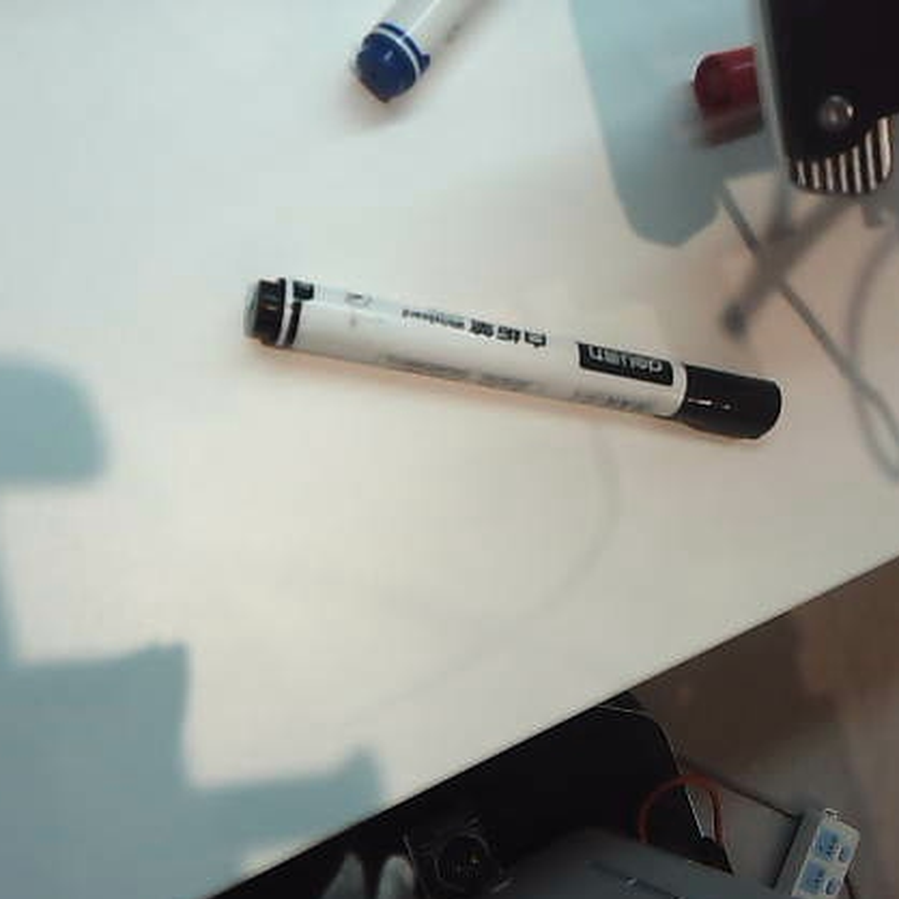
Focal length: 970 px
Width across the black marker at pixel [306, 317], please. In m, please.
Approximately 0.015 m.
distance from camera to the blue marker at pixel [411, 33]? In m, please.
Looks like 0.234 m.
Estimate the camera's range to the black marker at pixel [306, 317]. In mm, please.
It's 224 mm away.
